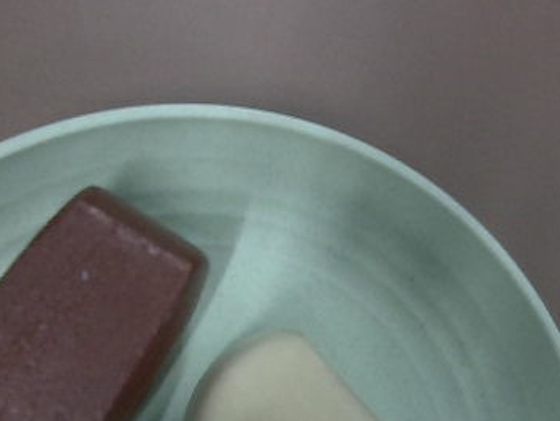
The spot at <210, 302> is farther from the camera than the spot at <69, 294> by 46 millimetres.
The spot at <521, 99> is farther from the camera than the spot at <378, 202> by 35 millimetres.
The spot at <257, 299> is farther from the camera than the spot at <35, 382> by 53 millimetres.
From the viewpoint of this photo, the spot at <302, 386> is 157 millimetres away.
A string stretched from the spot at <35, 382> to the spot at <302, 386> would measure 54 millimetres.
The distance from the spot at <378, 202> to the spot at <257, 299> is 41 millimetres.
